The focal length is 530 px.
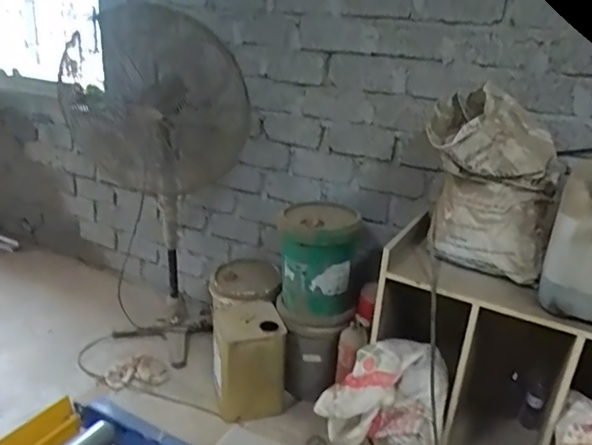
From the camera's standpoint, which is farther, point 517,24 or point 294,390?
point 294,390

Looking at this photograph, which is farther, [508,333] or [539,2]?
[508,333]

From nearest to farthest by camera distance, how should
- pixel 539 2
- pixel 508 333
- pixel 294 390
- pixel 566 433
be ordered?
pixel 566 433, pixel 539 2, pixel 508 333, pixel 294 390

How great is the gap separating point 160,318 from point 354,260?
979 mm

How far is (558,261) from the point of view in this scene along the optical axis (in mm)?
1395

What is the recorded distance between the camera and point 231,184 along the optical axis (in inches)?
88.80

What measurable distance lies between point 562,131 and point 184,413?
1.641 metres

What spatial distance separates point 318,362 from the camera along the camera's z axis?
2.029m

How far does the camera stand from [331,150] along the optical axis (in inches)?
82.56

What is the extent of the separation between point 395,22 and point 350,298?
3.494ft

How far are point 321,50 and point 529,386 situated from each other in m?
1.441

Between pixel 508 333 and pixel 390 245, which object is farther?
pixel 508 333

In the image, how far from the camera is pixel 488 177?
152.4 cm

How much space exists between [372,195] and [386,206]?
66 millimetres

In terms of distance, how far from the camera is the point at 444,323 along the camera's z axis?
153.9 centimetres

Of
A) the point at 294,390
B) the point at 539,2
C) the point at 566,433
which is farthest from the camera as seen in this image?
the point at 294,390

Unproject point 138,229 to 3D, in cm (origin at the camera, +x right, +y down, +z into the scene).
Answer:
(-76.4, 3.4, 255.9)

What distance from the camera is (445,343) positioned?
5.101 ft

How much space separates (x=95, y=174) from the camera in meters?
2.784

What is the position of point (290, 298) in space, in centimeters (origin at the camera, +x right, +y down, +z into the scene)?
(-2.1, 28.5, 197.4)

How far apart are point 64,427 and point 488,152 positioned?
1.285 metres

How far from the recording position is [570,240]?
1355mm

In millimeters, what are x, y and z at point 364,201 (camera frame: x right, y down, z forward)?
(272, -83, 2081)
